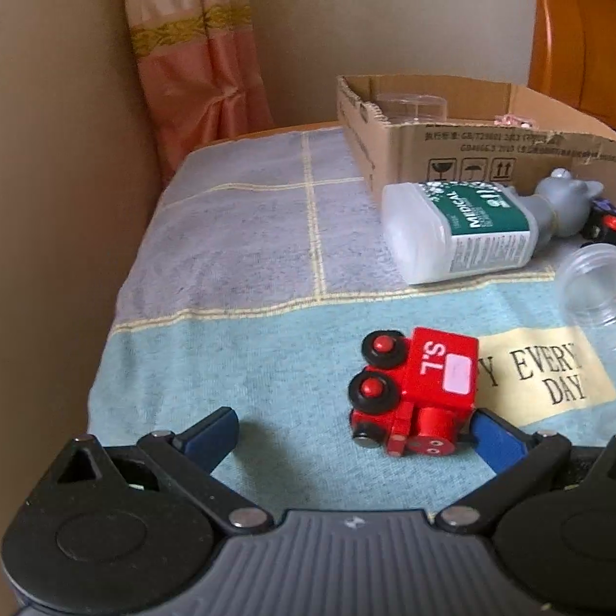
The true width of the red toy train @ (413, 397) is 47mm.
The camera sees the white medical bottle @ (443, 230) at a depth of 182mm.
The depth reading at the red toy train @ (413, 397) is 126mm.
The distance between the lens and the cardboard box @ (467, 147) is 209mm.
